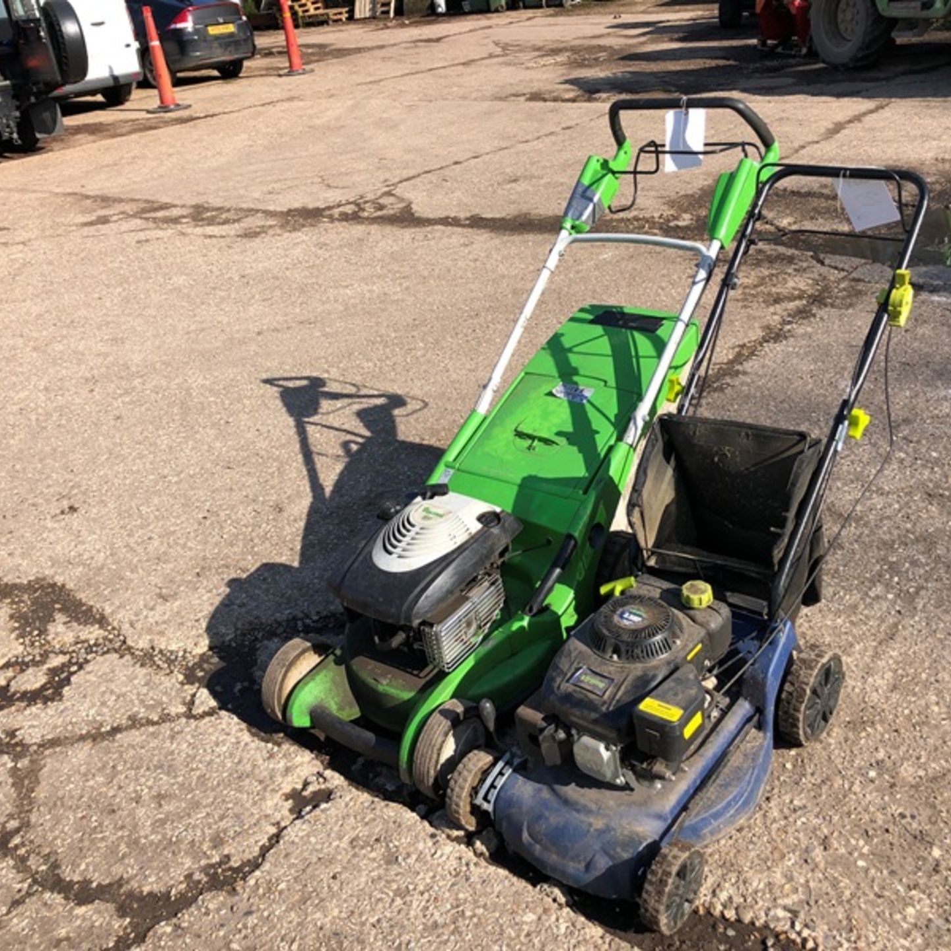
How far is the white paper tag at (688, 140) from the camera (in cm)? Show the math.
Edges: (685, 109), (684, 170)
True span ≈ 22.4 cm
Span in the image = √((685 - 684)² + (170 - 109)²) = 61 px
Focal length ≈ 1070 px
Depth = focal length · true span / span in the image = 1070 · 22.4 / 61 = 392.9 cm
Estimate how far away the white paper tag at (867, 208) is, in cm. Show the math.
Edges: (846, 178), (862, 232)
True span ≈ 18.5 cm
Span in the image = √((862 - 846)² + (232 - 178)²) = 56 px
Depth = focal length · true span / span in the image = 1070 · 18.5 / 56 = 353.5 cm
